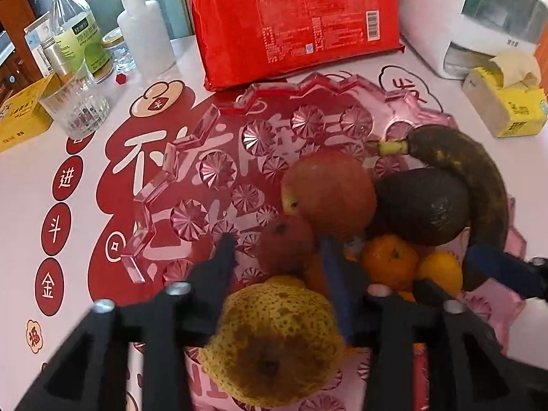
If I flick the dark avocado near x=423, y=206 sideways toward whichever left-or-right border of the image is farthest, does it go left or right?
Left
To centre the dark avocado, which direction would be counterproductive to pan, right or left?
Left
